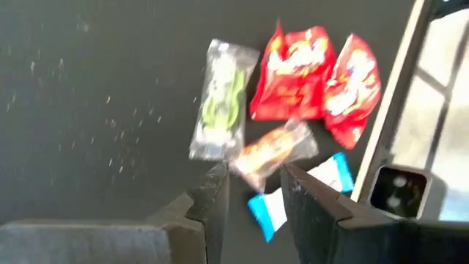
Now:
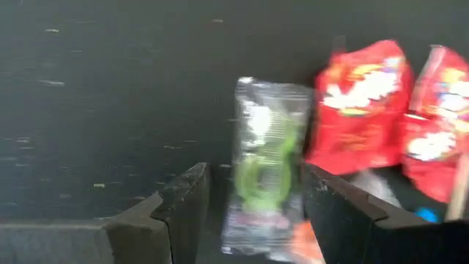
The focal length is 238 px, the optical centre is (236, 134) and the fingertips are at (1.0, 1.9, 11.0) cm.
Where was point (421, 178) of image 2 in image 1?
[336, 130]
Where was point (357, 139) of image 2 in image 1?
[290, 95]
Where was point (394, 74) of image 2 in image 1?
[321, 50]
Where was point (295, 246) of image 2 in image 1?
[239, 164]
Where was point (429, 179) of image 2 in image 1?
[341, 131]
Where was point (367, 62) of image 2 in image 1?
[302, 40]
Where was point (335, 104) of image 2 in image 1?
[276, 67]
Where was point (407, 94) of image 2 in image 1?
[330, 66]
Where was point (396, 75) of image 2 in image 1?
[322, 51]
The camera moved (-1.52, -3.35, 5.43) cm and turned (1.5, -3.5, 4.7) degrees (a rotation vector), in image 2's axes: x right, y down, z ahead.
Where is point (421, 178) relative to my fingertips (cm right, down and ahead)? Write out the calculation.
In image 1: (336, 130)
Lens distortion: small
Without the rotation = (336, 130) rotated by (-1.5, 3.5, -4.7) degrees = (353, 127)
Parallax in x = 353 - 421 = -68 px
Pixels from centre = 353 - 236 = 117 px
Depth = (focal length * move right - pixels from centre * move ahead) / parallax = (238 * (-1.52) - 117 * 5.43) / (-68) = (-361.76 - 635.31) / (-68) = -997.07 / (-68) = 14.7 cm
Right of the camera ≈ 11.6 cm
Down from the camera ≈ 2.8 cm
From the fingertips = (right, down, depth) - fingertips = (11.6, 2.8, 14.7) - (1.0, 1.9, 11.0) = (10.6, 0.9, 3.7) cm
Between the fingers? no
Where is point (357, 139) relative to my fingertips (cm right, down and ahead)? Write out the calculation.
In image 1: (290, 95)
Lens distortion: small
Without the rotation = (290, 95) rotated by (-1.5, 3.5, -4.7) degrees = (302, 96)
Parallax in x = 302 - 357 = -55 px
Pixels from centre = 302 - 236 = 66 px
Depth = (focal length * move right - pixels from centre * move ahead) / parallax = (238 * (-1.52) - 66 * 5.43) / (-55) = (-361.76 - 358.38) / (-55) = -720.14 / (-55) = 13.1 cm
Right of the camera = (x - centre x) * depth / focal length = (357 - 236) * 13.1 / 238 = 6.7 cm
Down from the camera = (y - centre y) * depth / focal length = (139 - 134) * 13.1 / 238 = 0.3 cm
From the fingertips = (right, down, depth) - fingertips = (6.7, 0.3, 13.1) - (1.0, 1.9, 11.0) = (5.7, -1.6, 2.1) cm
Between the fingers? no
